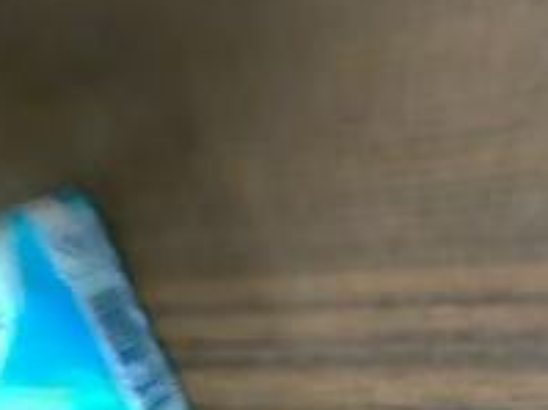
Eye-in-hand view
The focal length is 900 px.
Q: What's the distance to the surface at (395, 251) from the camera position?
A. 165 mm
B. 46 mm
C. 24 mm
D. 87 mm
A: A
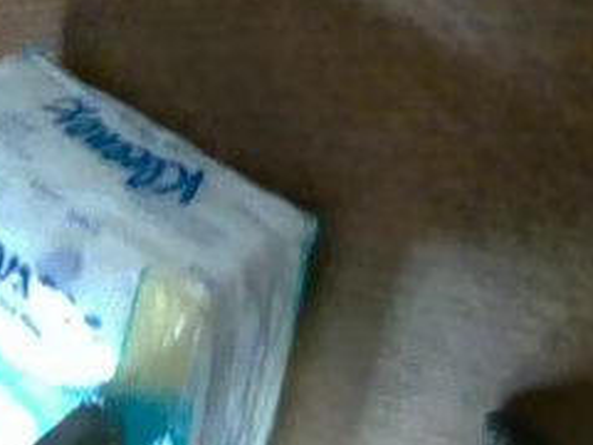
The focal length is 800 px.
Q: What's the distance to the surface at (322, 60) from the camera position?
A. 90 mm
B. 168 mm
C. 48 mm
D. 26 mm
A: A
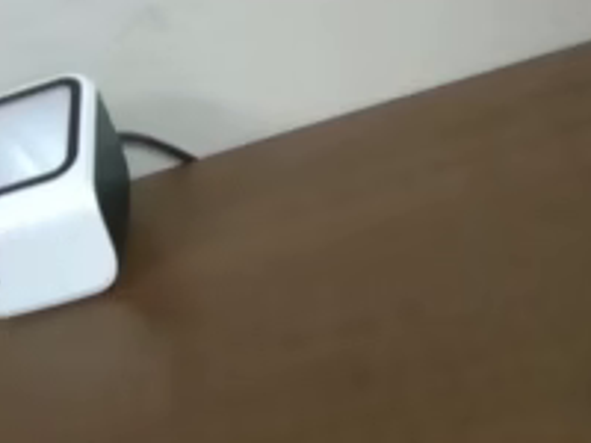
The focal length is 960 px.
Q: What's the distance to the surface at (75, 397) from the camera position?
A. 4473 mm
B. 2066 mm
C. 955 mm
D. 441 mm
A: D
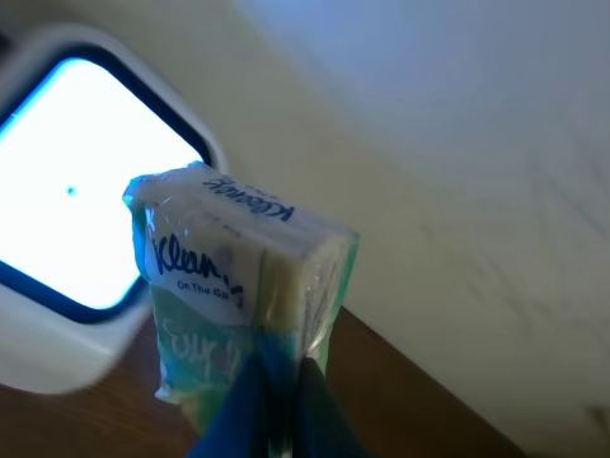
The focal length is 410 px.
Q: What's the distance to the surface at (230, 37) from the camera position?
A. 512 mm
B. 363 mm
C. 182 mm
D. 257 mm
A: C
